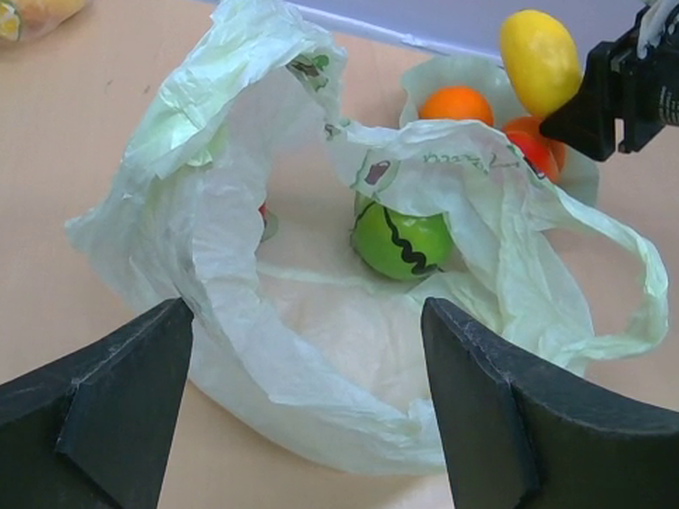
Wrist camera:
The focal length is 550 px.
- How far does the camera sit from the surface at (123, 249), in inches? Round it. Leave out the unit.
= 10
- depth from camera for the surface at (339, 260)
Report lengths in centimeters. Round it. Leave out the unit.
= 47
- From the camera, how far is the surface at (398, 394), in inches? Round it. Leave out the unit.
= 16
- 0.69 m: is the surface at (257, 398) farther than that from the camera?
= no
